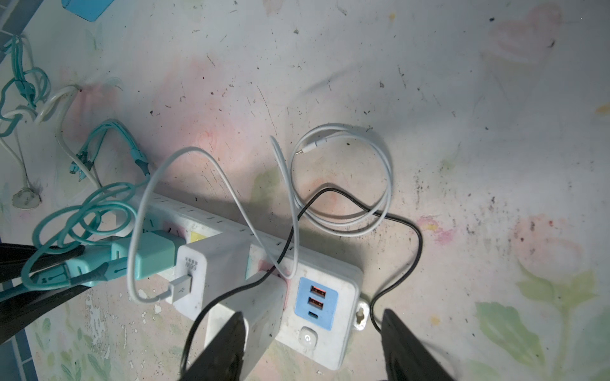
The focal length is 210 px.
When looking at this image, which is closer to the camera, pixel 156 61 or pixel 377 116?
pixel 377 116

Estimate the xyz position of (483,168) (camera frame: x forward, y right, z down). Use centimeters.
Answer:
(15.2, 12.5, -1.9)

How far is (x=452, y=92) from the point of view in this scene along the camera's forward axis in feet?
0.506

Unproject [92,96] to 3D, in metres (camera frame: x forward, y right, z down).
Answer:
(0.314, -0.316, -0.139)

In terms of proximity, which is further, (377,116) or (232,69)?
(232,69)

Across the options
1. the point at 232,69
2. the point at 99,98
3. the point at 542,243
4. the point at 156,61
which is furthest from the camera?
the point at 99,98

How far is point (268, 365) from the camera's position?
0.240 meters

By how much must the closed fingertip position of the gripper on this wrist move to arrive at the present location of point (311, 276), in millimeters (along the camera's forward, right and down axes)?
(77, 2, 8)

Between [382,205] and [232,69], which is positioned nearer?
[382,205]

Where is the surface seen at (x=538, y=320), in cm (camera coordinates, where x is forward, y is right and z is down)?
(14.8, 16.0, 8.0)

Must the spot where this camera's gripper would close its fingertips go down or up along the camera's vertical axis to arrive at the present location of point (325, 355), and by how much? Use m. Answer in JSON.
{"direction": "down", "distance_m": 0.068}

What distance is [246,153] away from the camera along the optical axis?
0.224 meters

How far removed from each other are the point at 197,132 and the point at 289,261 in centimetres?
17.7

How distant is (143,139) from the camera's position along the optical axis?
282 mm

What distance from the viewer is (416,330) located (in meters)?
0.178

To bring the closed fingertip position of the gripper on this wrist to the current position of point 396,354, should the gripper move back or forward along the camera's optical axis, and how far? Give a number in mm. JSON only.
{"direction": "back", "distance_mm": 18}

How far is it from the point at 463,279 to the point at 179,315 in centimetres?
32.9

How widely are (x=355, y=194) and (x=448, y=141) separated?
0.077m

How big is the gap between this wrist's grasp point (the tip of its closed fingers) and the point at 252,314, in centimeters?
6.2

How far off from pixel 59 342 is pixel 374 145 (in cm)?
69.4

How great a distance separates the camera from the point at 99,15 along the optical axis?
0.955ft

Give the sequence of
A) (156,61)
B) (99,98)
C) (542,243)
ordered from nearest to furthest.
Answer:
(542,243) < (156,61) < (99,98)

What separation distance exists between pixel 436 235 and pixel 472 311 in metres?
0.059

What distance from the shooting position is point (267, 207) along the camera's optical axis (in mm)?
221

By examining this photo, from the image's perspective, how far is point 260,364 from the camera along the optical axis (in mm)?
244

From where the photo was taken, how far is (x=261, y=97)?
0.212 m
